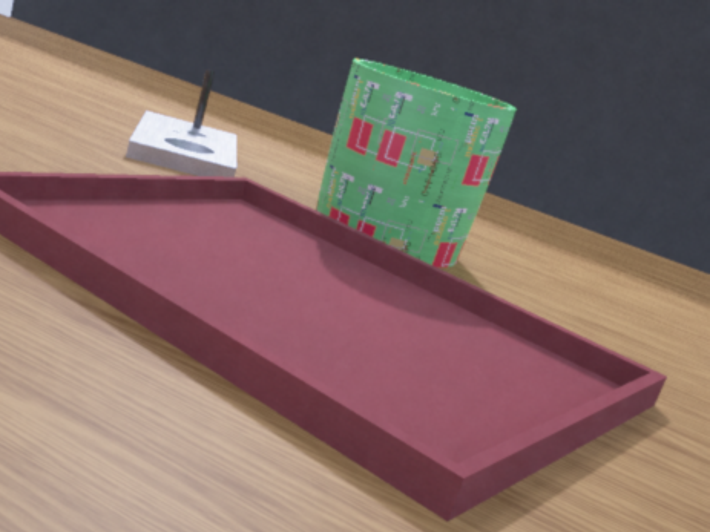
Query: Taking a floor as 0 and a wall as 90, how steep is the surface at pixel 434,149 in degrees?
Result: approx. 89°
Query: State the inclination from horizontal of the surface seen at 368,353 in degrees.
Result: approx. 0°
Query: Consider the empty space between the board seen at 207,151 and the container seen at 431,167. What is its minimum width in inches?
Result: approx. 2.3 inches
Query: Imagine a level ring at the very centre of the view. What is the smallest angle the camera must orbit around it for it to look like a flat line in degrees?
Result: approx. 15°
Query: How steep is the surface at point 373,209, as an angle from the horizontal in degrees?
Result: approx. 87°
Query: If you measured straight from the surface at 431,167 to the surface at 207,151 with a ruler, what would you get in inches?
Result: approx. 7.1 inches
